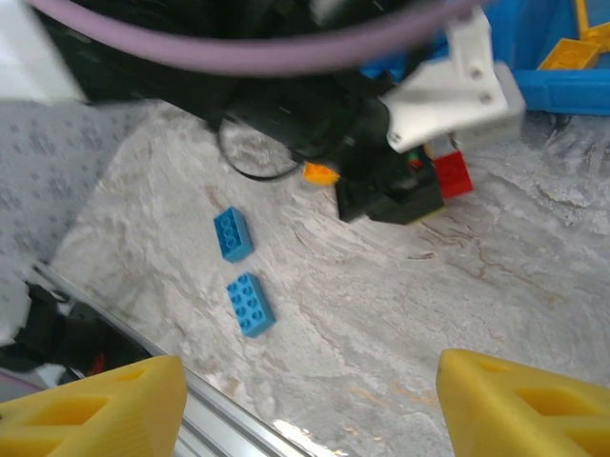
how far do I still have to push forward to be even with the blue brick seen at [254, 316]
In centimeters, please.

23.5cm.

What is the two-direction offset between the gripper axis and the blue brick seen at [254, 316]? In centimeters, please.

5.2cm left, 17.0cm down.

